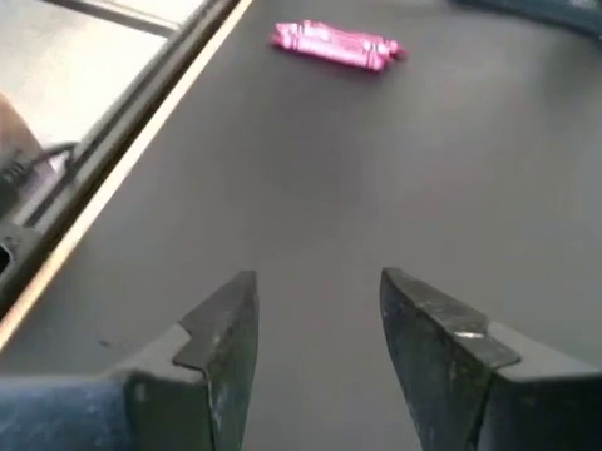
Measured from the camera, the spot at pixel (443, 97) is 0.318 m away.
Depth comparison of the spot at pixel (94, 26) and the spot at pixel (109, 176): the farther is the spot at pixel (94, 26).
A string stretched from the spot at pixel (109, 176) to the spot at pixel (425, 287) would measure 0.203 m.
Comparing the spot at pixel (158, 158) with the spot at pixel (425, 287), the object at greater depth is the spot at pixel (158, 158).
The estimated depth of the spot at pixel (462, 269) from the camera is 0.234 m.
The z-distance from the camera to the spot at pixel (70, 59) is 1.360 m.
